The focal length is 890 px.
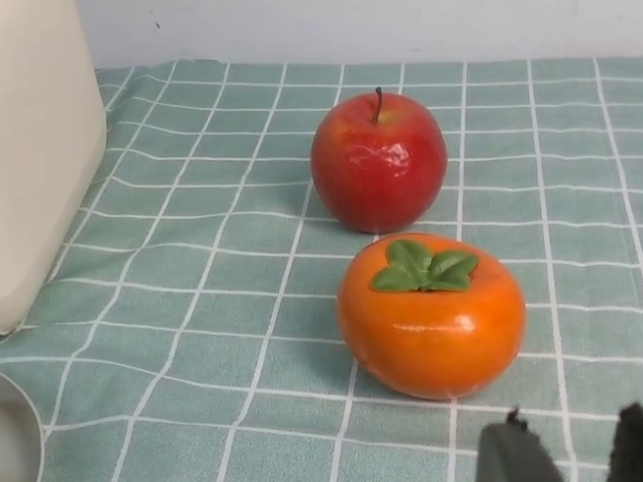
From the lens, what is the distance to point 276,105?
72.4 cm

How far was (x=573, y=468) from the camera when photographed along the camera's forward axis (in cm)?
38.7

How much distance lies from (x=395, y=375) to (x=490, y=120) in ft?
1.037

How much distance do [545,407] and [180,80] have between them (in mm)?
468

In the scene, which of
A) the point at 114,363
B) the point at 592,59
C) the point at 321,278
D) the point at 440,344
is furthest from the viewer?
the point at 592,59

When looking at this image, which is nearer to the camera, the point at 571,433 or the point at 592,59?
the point at 571,433

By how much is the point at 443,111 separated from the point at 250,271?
0.792 ft

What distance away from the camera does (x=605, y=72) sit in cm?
72.8

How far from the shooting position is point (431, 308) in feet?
1.311

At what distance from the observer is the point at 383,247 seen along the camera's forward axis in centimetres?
43.4

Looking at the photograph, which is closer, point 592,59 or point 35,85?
point 35,85

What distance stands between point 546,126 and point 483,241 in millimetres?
157

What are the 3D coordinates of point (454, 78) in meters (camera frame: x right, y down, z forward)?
(0.106, -0.132, 0.745)

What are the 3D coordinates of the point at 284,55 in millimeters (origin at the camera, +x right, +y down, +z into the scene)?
(-33, -164, 796)

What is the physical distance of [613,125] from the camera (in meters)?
0.652

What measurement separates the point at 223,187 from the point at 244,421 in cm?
23.9

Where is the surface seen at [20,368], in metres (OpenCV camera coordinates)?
(-0.158, 0.067, 0.452)

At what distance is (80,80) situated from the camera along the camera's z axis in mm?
572

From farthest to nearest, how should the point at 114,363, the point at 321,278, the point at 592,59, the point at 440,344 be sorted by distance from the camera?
the point at 592,59
the point at 321,278
the point at 114,363
the point at 440,344

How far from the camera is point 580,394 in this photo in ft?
1.402

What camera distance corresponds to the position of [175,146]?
26.56 inches

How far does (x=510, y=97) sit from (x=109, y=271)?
1.129ft
